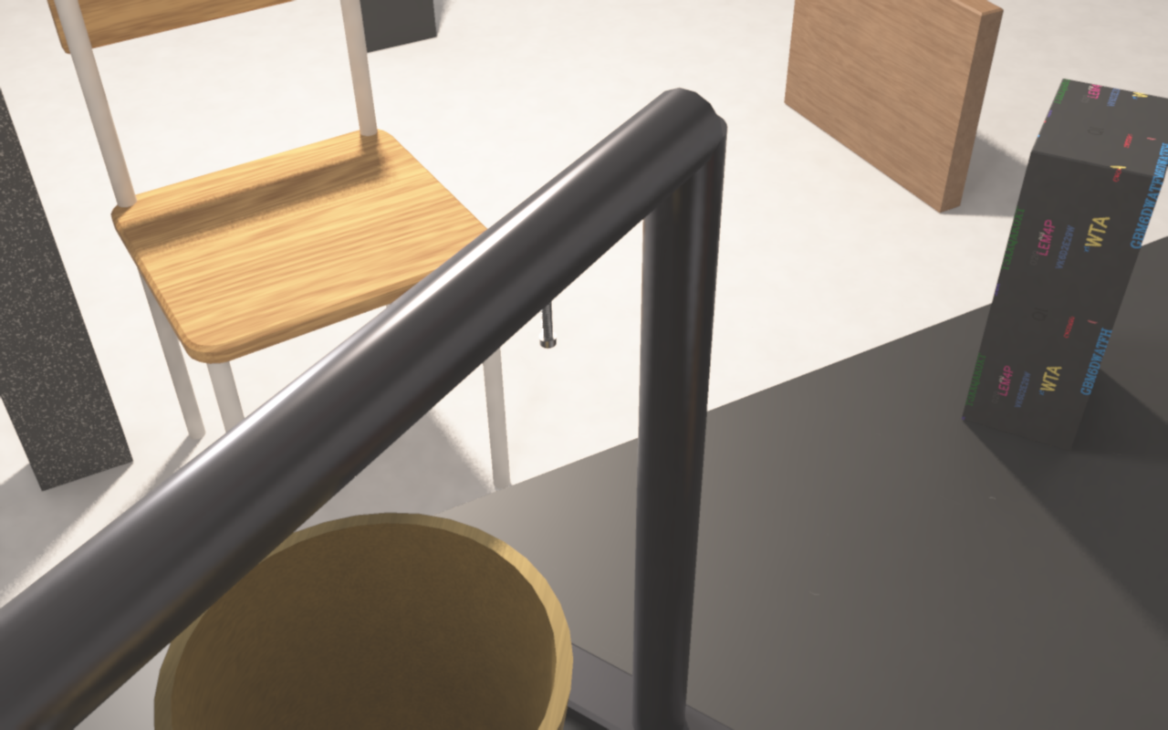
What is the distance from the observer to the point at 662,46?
3143 mm

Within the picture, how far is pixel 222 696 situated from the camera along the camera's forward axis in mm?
233

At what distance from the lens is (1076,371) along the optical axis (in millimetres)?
640

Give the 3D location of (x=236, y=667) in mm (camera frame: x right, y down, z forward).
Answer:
(-69, 60, 237)

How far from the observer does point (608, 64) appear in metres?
3.07

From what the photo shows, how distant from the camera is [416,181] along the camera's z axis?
1753 millimetres

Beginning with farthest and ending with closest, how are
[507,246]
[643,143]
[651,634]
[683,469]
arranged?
[651,634]
[683,469]
[643,143]
[507,246]

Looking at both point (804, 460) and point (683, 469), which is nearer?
point (683, 469)

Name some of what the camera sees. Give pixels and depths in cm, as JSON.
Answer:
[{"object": "box", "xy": [1068, 259], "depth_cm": 60.4}]

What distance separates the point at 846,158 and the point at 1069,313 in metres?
2.14

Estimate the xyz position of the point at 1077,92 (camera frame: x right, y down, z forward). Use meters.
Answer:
(0.260, -0.144, 0.625)

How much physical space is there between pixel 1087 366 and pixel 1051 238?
3.14 inches

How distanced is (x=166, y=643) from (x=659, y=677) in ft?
1.02

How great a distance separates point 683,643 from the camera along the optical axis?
0.48m

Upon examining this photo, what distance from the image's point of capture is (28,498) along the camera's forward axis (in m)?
1.90

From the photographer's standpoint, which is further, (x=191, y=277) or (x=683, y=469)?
(x=191, y=277)

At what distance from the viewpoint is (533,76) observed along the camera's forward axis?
302.2 centimetres

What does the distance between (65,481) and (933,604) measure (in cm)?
167.2
